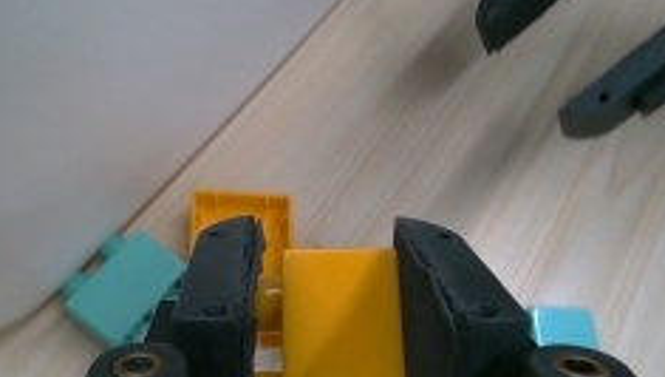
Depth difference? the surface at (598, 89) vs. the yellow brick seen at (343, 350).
The front-to-back separation from the yellow brick seen at (343, 350) back to the surface at (598, 89) is 0.100 meters.
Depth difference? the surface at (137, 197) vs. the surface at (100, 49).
The front-to-back separation from the surface at (100, 49) back to the surface at (137, 197) is 0.059 meters.
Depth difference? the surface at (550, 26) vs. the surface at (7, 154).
The front-to-back separation from the surface at (7, 154) back to the surface at (550, 26) is 0.181 meters.
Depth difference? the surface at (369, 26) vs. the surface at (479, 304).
The front-to-back separation from the surface at (479, 304) back to the surface at (369, 26) is 0.196 meters.
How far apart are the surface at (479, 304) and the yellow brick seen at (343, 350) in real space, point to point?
The distance separating the surface at (479, 304) and the yellow brick seen at (343, 350) is roughly 0.023 meters.
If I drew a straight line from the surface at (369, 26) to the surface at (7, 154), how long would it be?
A string stretched from the surface at (369, 26) to the surface at (7, 154) would measure 0.184 meters.
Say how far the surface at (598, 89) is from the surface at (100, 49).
Measured point to point, the surface at (598, 89) and the surface at (100, 49) are 0.137 meters apart.
